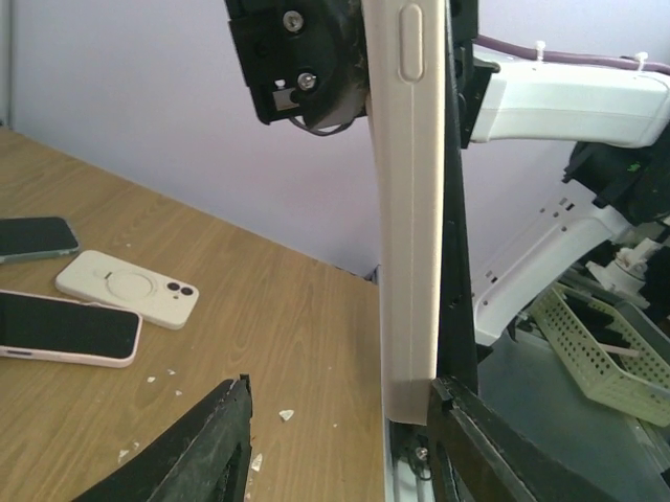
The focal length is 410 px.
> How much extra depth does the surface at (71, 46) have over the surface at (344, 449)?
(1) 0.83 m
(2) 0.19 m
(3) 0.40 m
(2)
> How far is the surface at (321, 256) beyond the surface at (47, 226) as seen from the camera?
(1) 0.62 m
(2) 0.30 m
(2)
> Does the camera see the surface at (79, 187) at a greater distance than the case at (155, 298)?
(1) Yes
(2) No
(1)
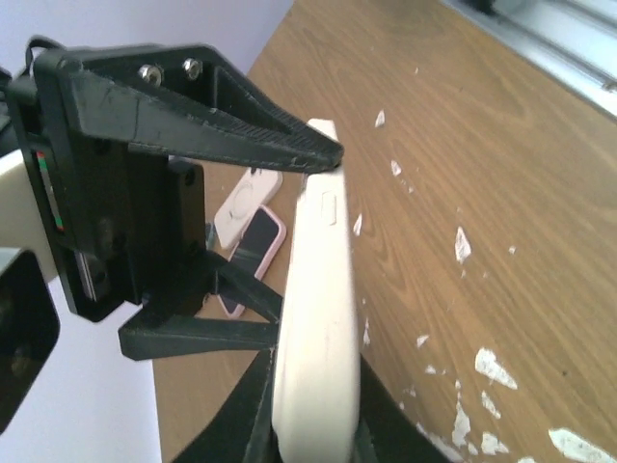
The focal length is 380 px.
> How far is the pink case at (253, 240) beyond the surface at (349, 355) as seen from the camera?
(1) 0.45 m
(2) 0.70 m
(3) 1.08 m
(1)
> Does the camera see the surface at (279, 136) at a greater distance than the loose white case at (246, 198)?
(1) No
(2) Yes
(1)
